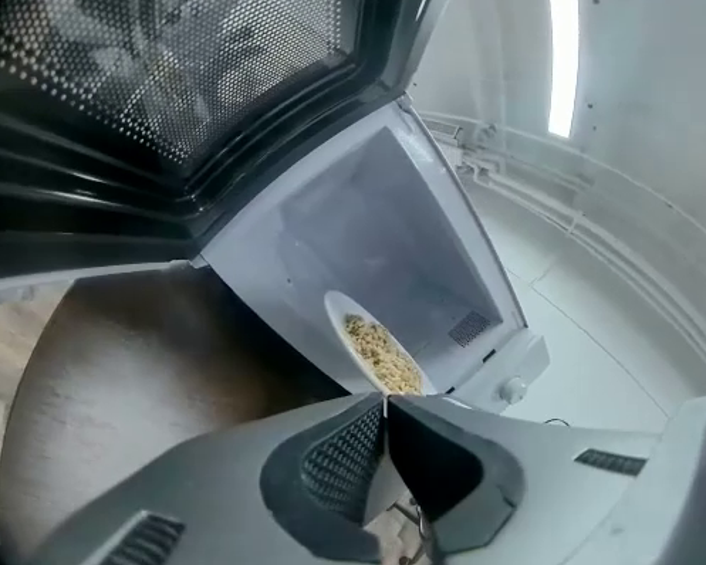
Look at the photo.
How far into the scene is point (590, 253), counting from the camera?
Answer: 5.1 ft
How much distance separates the camera from point (591, 239)?
Answer: 4.2 ft
Could you tell me how far apart point (524, 243) and point (246, 206) really are?
Answer: 9.2 ft
distance from camera to point (196, 294)?
Answer: 0.6 ft
Please tell me whether point (502, 386) or point (246, 206) is farther from the camera.
Answer: point (502, 386)
Estimate how far from the lens point (563, 237) is.
Answer: 5.9 ft
is the camera less than 10 ft away from point (524, 243)
Answer: yep
